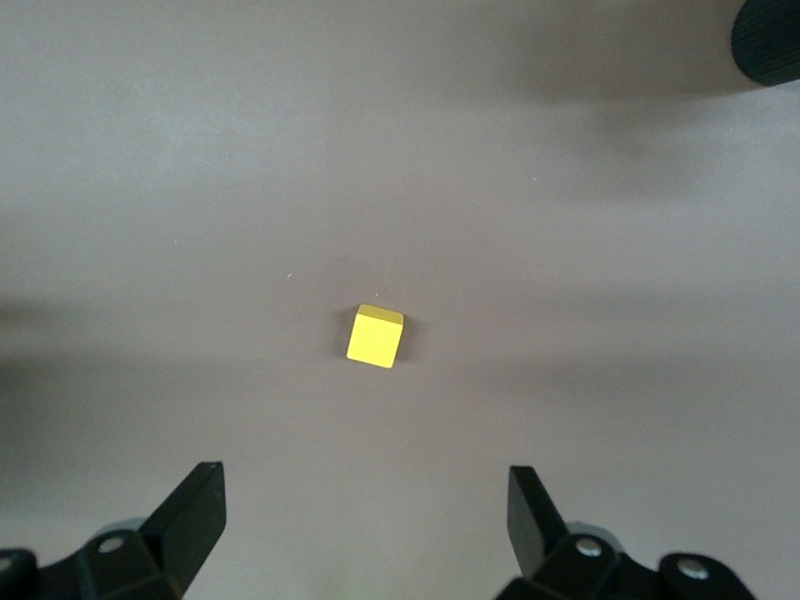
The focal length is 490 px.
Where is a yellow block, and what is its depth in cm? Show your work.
Pixel: (379, 325)
Endpoints: (369, 363), (382, 309)
Span in pixels = sqrt((382 - 369)^2 + (363 - 309)^2) = 56 px
Real span ≈ 6.0 cm
Depth = focal length * real span / span in pixels = 490 * 6.0 / 56 = 52.5 cm
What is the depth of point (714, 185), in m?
0.510
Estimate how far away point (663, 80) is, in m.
0.489
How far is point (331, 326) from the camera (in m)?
0.551
